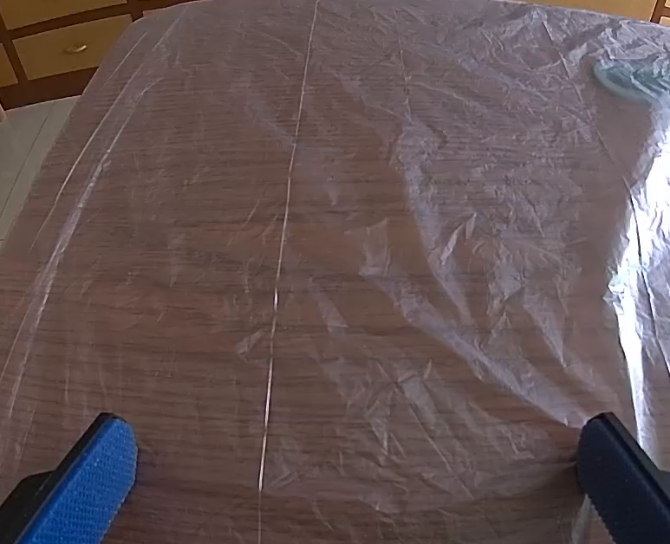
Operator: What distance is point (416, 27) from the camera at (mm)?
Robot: It's roughly 215 mm from the lens.
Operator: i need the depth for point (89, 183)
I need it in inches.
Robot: About 6.4 in from the camera.
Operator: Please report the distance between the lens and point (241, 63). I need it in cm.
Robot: Roughly 19.9 cm.
